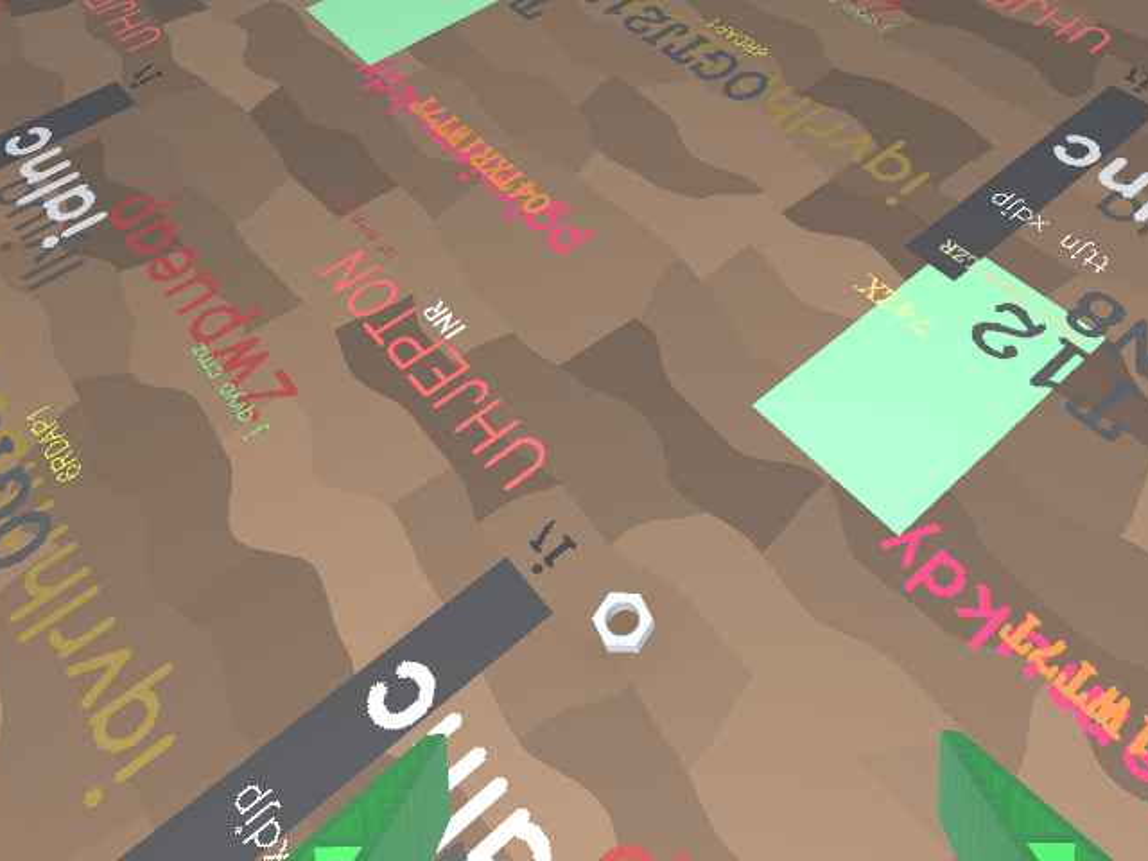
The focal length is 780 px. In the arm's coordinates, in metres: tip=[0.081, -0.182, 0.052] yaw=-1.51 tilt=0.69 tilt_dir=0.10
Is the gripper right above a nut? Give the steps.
Nut: at (610, 610)
Where the gripper would land, going straight down: (703, 817)
Error right in the image ≈ -0.028 m
Error up in the image ≈ 0.058 m
Image right, in the arm's axes = (cos(yaw), sin(yaw)) = (cos(-1.51), sin(-1.51)) = (0.061, -0.998)
Image up, in the arm's axes = (-sin(yaw), cos(yaw)) = (0.998, 0.061)
Move = error right * image right + error up * image up = -0.028 * (0.061, -0.998) + 0.058 * (0.998, 0.061) = (0.056, 0.031) m
New position = tip + move = (0.081, -0.182) + (0.056, 0.031) = (0.137, -0.151) m
Distance to move = sqrt(0.056^2 + 0.031^2) = 0.064 m
Lined up (within 0.02 m)? 0.064 >= 0.02, so no
